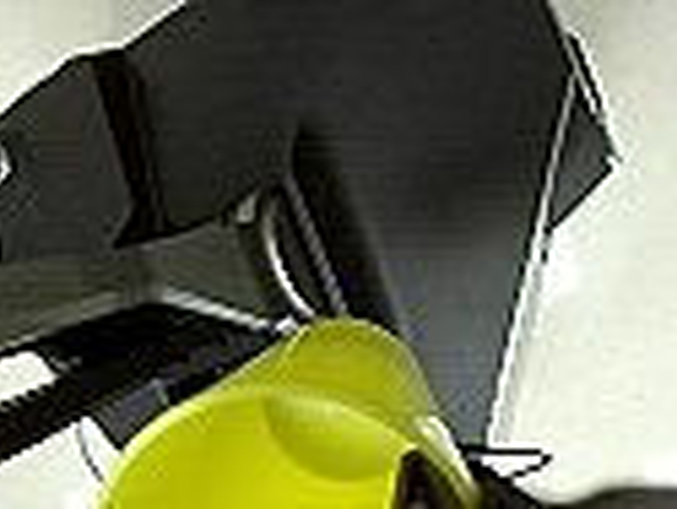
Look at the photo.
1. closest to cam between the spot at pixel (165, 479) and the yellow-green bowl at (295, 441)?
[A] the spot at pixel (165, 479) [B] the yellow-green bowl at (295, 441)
A
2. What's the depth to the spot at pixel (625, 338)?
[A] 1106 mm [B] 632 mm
B
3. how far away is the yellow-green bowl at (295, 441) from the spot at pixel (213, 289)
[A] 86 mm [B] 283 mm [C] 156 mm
C
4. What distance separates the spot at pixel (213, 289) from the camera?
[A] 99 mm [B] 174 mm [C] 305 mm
C
